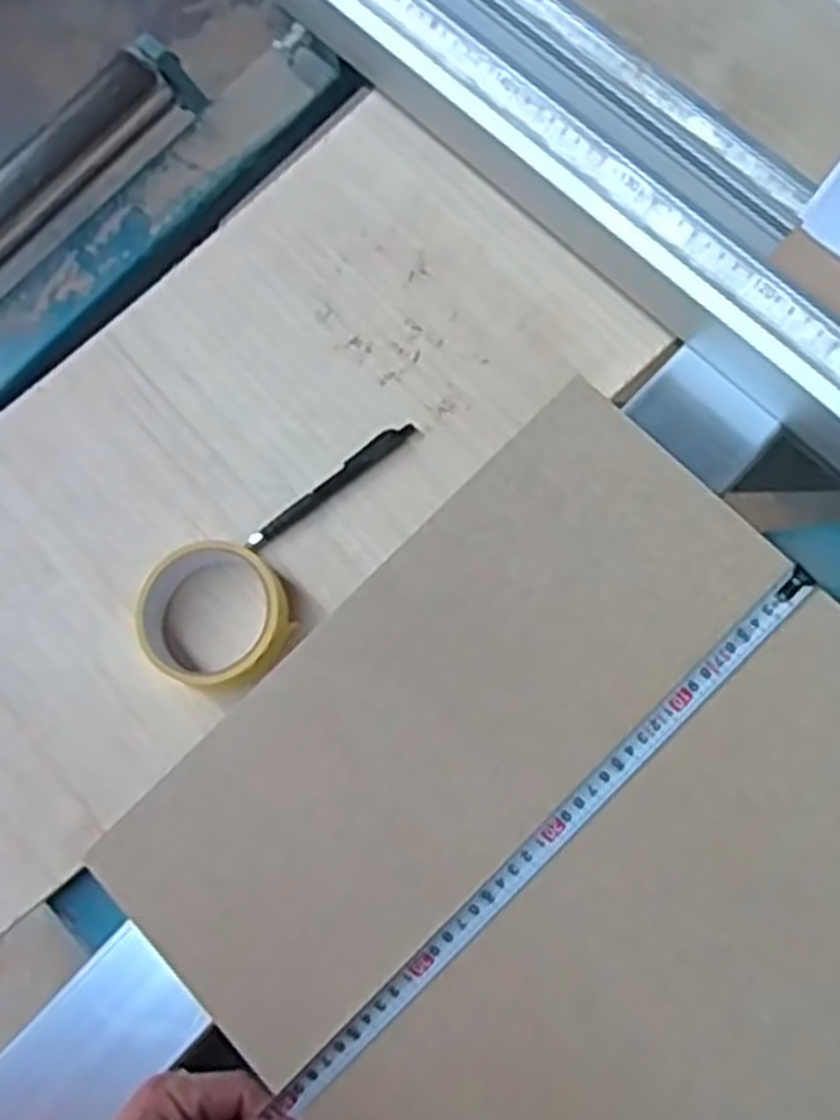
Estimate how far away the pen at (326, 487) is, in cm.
64.7
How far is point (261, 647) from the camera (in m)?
0.60
